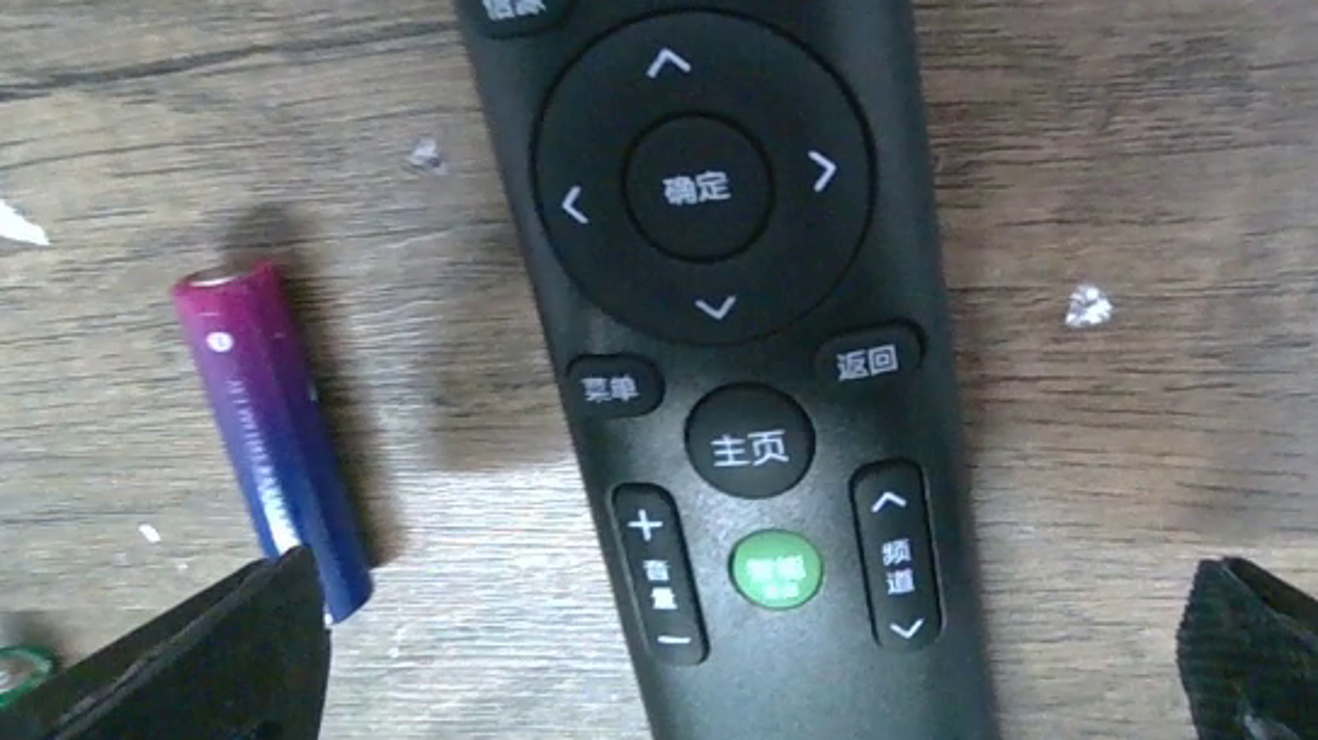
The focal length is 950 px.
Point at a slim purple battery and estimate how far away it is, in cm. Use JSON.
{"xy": [246, 343], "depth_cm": 9.9}
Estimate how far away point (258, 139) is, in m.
0.101
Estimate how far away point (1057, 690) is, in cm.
11.5
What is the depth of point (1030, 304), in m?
0.098
